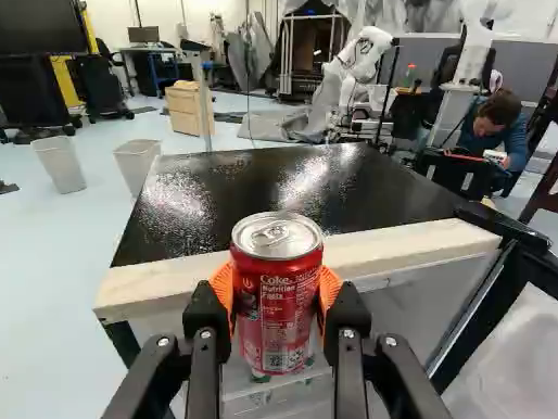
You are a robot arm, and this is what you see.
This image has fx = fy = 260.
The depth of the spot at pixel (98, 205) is 74.7 inches.
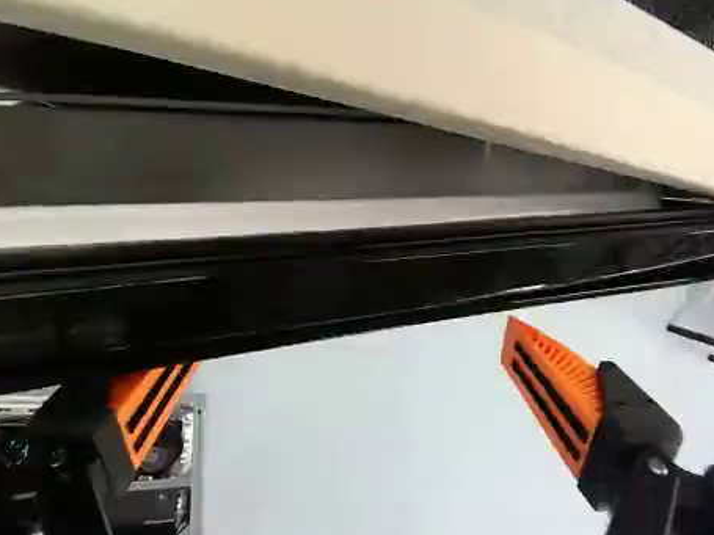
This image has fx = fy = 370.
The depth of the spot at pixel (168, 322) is 4.8 inches.
